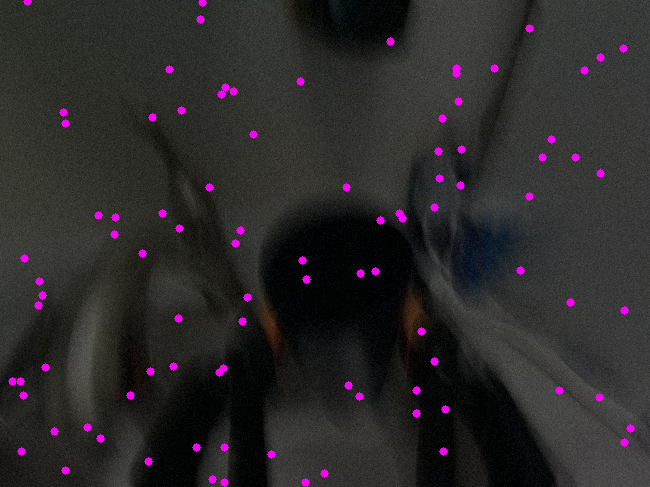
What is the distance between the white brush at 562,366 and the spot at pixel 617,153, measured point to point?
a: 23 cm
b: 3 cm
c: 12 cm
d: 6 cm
a
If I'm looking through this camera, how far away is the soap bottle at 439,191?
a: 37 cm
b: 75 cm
a
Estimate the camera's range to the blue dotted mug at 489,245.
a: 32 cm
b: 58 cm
a
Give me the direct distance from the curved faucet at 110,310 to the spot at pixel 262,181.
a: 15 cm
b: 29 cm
b
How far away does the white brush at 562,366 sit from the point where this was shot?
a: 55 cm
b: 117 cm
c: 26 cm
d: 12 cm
c
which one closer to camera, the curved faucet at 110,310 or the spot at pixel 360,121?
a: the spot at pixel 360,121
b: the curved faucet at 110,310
b
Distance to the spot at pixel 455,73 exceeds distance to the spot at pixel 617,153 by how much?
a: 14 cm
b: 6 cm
a
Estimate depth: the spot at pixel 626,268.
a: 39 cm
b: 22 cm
b
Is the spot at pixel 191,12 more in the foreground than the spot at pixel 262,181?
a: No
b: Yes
b
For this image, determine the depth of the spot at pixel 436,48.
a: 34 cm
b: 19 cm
a
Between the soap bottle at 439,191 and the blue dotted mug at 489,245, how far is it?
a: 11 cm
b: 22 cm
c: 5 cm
a
